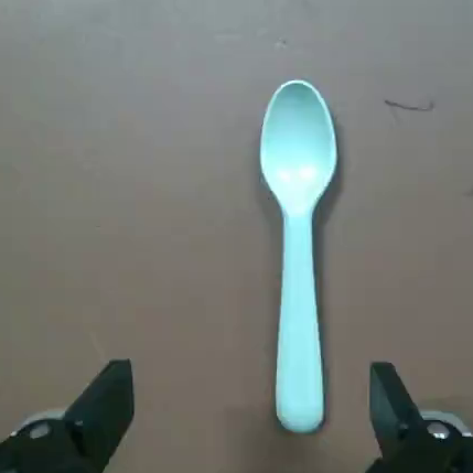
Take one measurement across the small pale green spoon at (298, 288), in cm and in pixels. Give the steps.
Physical size ≈ 15.3 cm
Edge pixels: (298, 81), (298, 432)
Size in pixels = 432 - 81 = 351 px
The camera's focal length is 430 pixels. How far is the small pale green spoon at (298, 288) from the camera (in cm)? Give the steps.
Depth = focal length × physical size / size in pixels = 430 × 15.3 / 351 = 18.7 cm
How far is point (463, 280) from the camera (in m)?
0.18
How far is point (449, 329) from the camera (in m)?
0.18
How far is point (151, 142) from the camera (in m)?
0.20
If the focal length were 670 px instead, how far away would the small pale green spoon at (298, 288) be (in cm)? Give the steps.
Depth = focal length × physical size / size in pixels = 670 × 15.3 / 351 = 29.2 cm
